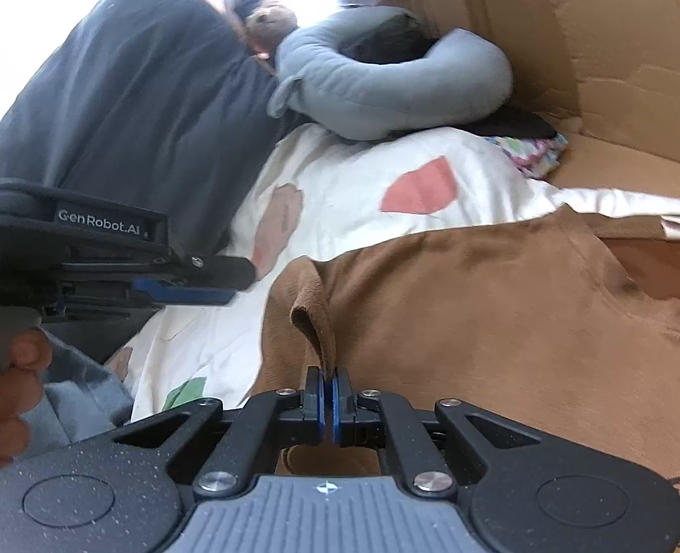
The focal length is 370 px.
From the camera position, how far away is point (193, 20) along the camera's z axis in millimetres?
394

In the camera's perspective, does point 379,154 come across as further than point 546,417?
Yes

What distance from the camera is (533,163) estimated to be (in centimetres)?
33.8

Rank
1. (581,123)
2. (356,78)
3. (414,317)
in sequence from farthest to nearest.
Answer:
(581,123), (356,78), (414,317)

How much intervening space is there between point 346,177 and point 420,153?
0.077m

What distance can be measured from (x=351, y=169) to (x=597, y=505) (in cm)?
35.0

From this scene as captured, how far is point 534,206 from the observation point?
11.19 inches

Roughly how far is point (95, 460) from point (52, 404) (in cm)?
30.0

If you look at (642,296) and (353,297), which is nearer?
(642,296)

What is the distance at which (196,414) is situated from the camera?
0.080 m

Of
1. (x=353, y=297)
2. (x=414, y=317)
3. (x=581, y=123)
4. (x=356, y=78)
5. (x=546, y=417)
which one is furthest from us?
(x=581, y=123)

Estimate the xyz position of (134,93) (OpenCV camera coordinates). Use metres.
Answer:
(-0.259, -0.237, 0.375)

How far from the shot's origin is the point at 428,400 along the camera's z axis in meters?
0.195

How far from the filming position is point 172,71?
15.43 inches

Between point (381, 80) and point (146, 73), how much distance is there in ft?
0.987

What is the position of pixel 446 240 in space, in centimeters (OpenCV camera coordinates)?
(8.1, -2.7, 27.3)

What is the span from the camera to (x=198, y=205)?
0.431m

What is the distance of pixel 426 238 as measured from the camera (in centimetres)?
28.1

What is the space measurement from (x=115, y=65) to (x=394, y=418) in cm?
50.8

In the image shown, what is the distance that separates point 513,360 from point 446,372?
0.133 feet

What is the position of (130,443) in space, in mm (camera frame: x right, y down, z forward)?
(-46, 37, 66)

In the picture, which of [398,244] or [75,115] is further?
[75,115]

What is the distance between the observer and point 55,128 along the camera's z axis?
0.348m
